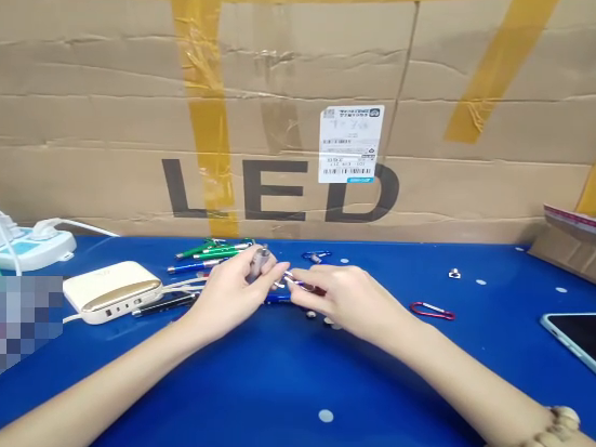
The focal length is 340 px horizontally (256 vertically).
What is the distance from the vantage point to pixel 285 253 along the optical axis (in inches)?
19.71

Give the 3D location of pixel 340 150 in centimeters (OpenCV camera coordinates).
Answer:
(5.5, -12.5, 45.3)

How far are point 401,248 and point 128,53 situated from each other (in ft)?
1.572

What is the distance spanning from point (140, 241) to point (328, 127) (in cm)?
37.7

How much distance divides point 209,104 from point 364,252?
0.334m

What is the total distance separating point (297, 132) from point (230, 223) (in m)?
0.205

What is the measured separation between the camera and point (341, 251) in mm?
505

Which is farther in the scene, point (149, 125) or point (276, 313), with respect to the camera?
point (149, 125)

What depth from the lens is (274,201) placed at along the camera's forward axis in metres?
0.505

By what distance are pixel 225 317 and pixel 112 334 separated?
170 millimetres

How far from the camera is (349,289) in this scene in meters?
0.277

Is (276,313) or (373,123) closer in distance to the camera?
(276,313)

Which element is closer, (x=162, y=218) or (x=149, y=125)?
(x=149, y=125)

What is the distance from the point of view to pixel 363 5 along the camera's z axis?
0.355m

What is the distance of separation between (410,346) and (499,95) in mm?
380

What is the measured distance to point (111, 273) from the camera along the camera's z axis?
379 mm

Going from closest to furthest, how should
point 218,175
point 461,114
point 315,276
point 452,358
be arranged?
1. point 452,358
2. point 315,276
3. point 461,114
4. point 218,175

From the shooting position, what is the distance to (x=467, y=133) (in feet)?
1.433

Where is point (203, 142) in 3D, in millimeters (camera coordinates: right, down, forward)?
(-125, -140, 447)

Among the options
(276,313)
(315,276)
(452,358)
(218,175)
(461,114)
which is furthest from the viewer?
(218,175)

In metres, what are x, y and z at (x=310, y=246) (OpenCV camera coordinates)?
(0.018, 0.047, 0.527)

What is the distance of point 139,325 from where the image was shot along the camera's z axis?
359 millimetres

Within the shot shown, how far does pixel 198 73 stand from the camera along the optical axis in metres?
0.389
